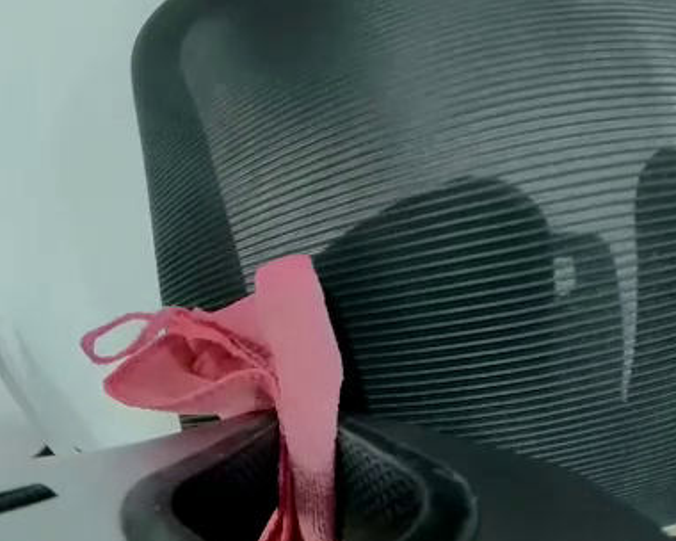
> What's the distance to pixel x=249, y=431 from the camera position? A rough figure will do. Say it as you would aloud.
seventy-seven millimetres
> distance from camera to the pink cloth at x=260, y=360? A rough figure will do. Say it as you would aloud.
one hundred millimetres
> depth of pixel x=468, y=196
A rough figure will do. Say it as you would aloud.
one hundred five millimetres
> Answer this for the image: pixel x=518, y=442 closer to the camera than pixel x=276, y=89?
yes
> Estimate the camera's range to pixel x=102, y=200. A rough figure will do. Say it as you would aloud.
two hundred ninety-four millimetres
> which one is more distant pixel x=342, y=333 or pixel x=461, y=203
pixel x=342, y=333
